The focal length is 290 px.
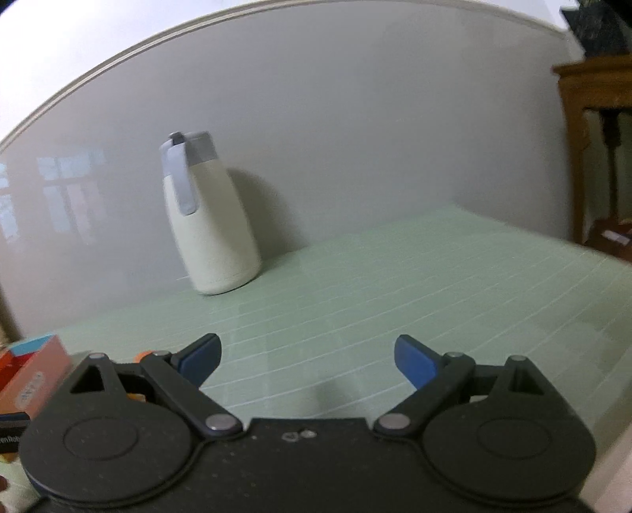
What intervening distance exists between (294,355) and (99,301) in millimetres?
582

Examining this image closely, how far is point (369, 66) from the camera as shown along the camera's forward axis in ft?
1.650

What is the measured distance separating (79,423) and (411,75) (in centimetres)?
71.5

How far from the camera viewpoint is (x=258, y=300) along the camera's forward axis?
1.344 feet

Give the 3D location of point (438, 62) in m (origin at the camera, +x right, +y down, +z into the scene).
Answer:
(0.299, -0.479, 0.510)

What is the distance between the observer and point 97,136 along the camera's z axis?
1.544 feet

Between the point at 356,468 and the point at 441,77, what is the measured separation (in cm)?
73.8

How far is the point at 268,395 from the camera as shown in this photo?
0.224 meters

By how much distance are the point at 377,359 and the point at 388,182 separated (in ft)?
1.471

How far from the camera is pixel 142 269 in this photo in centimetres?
57.1

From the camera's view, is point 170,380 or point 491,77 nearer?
point 170,380

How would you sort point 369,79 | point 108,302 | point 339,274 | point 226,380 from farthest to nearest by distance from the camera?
point 108,302, point 369,79, point 339,274, point 226,380

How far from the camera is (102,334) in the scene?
442 millimetres

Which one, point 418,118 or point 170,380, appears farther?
point 418,118

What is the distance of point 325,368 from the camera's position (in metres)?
0.240

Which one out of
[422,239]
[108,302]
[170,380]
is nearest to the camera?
[170,380]

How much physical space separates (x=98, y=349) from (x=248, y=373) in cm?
31.8

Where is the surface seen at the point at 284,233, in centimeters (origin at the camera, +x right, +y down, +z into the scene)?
(-5.0, -7.1, 58.8)

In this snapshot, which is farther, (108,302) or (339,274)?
(108,302)

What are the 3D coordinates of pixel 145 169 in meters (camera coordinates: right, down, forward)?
(-0.336, -0.205, 0.513)

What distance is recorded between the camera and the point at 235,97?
1.624 feet

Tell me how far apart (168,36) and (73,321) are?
718mm

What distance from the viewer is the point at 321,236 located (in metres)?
0.599
